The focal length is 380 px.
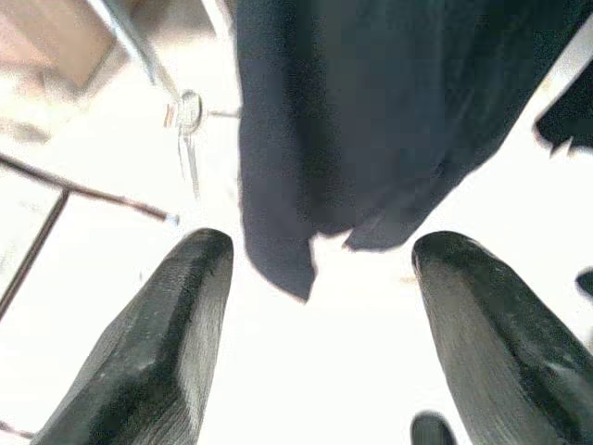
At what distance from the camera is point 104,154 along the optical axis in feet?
2.797

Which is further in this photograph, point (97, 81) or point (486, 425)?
point (97, 81)

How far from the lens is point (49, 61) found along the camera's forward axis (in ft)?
2.962

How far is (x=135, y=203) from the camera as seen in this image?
77.9 centimetres

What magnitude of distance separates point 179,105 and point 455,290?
450 mm

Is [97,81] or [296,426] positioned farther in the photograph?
[97,81]

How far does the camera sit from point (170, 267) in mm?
73

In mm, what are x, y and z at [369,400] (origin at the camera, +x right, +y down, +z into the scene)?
(104, 272, 563)

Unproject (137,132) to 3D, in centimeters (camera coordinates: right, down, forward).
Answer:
(-37.4, -20.4, 85.1)

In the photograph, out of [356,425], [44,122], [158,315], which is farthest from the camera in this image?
[44,122]

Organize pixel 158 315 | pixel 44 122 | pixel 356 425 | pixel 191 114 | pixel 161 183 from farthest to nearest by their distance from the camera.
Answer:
pixel 44 122, pixel 161 183, pixel 356 425, pixel 191 114, pixel 158 315

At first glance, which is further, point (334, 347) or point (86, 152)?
point (86, 152)

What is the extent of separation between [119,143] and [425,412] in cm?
81.5

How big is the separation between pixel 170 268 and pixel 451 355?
0.061 meters

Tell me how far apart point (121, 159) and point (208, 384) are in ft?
2.838

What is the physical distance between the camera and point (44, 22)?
0.825m

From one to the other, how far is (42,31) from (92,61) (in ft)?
0.411

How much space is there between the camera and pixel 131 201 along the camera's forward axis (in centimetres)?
78.4

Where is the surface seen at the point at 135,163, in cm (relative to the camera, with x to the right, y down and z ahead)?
(-36.3, -12.7, 81.7)

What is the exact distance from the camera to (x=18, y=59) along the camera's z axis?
948 mm

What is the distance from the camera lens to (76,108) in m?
0.932

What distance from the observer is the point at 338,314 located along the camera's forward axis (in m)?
0.619
